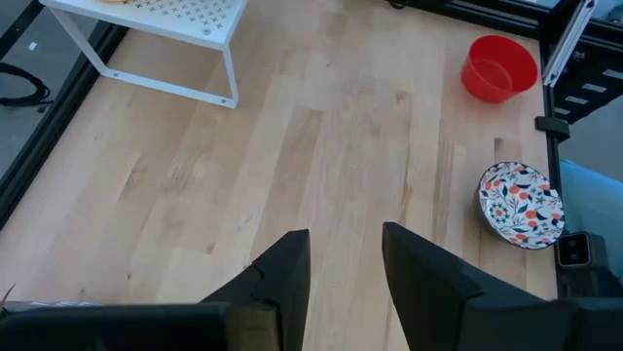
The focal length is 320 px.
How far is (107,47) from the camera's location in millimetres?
480

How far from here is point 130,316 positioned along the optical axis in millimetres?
36

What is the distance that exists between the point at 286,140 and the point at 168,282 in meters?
0.24

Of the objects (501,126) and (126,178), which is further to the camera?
(501,126)

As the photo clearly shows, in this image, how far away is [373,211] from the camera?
0.44m

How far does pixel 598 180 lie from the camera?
797 mm

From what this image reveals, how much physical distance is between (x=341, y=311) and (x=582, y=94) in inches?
28.74

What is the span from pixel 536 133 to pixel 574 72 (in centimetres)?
25.9

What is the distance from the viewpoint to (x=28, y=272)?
36.8cm

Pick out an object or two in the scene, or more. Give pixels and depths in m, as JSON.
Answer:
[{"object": "red bowl", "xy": [498, 66], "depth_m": 0.563}]

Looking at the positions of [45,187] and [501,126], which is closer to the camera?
[45,187]

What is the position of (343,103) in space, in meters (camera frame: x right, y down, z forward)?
(0.047, -0.120, 0.506)

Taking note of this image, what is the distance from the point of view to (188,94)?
48.0 cm

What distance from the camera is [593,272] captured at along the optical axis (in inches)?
15.60

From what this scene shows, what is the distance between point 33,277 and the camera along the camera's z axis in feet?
1.20

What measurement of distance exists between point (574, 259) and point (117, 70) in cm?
70.7

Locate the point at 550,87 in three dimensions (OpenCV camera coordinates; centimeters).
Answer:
(43.2, -16.7, 57.1)
